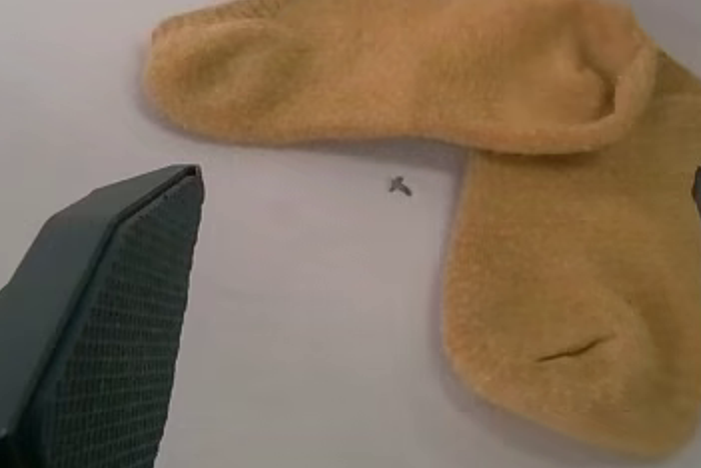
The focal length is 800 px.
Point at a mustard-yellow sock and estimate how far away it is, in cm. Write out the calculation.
Position in the image: (338, 55)
Endpoints: (151, 49), (654, 67)
Size in the image = √((654 − 151)² + (67 − 49)²) = 503 px
True size ≈ 17.2 cm
Distance = focal length × true size ÷ size in the image = 800 × 17.2 ÷ 503 = 27.4 cm
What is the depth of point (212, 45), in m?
0.254
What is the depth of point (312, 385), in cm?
18.8
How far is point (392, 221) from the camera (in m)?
0.231
